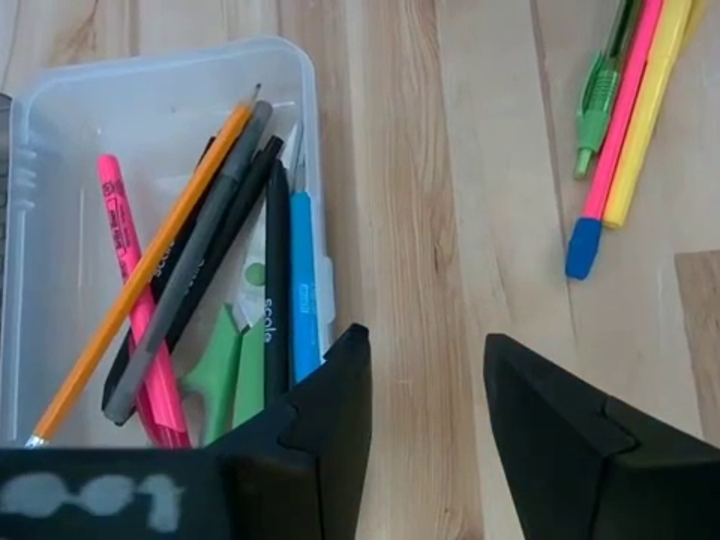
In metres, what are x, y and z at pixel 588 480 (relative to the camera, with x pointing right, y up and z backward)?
(0.030, -0.027, -0.061)

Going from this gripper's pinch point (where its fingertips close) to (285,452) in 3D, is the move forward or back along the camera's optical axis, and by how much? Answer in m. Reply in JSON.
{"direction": "back", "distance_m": 0.049}

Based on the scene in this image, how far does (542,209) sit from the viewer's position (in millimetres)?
206

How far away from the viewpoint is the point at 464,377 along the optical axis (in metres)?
0.201

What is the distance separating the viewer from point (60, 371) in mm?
221

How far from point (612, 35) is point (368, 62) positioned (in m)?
0.111

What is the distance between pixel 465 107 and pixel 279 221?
0.099 meters

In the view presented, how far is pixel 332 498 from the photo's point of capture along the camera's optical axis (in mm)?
66

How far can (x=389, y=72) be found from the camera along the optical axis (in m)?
0.232

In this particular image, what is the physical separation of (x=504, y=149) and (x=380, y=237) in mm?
68

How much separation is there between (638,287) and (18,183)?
0.869ft

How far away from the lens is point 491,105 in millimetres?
219

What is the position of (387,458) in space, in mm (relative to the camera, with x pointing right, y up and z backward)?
(12, -79, -202)

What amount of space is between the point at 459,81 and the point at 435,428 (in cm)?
15.6

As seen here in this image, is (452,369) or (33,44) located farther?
(33,44)

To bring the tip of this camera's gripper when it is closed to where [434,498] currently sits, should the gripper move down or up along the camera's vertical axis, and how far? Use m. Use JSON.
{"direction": "down", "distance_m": 0.073}

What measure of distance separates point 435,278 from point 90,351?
0.144 metres

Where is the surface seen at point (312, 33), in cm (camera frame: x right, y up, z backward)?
(-2.3, 11.7, -24.4)

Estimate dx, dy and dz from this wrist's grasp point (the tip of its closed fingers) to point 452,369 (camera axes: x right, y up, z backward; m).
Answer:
(0.022, -0.022, -0.094)

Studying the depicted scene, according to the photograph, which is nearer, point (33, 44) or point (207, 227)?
point (207, 227)

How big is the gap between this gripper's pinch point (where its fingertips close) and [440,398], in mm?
101

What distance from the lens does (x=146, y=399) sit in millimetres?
202

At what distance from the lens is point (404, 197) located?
220 mm

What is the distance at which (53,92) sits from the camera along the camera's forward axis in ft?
0.734

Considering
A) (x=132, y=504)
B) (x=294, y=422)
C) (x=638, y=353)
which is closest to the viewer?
(x=132, y=504)

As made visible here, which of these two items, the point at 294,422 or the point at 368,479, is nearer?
the point at 294,422

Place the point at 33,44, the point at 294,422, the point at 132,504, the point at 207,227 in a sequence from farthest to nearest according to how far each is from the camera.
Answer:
the point at 33,44 → the point at 207,227 → the point at 294,422 → the point at 132,504
